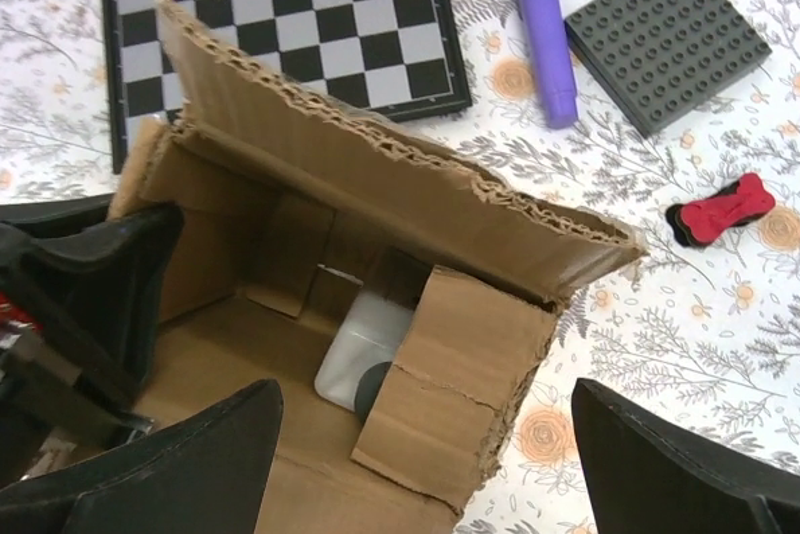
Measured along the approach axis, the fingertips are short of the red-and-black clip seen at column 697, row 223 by 254 mm.
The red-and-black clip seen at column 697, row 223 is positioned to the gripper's right.
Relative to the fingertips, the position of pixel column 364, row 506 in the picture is lower.
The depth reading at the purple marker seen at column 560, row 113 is 442 mm.
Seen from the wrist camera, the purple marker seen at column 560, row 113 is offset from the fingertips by 108 mm to the right.
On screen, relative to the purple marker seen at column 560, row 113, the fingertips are lower.
